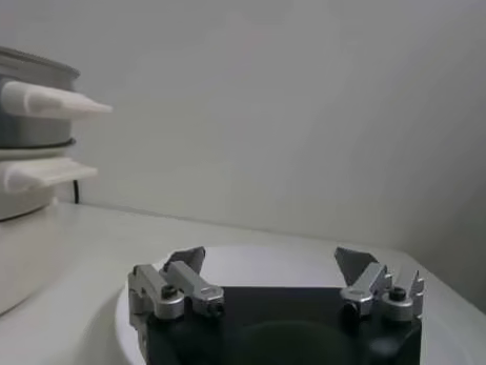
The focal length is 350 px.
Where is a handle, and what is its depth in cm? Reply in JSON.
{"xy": [33, 100], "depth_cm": 24.9}
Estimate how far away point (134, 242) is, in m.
0.511
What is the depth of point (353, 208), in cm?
66.9
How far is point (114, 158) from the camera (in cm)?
63.3
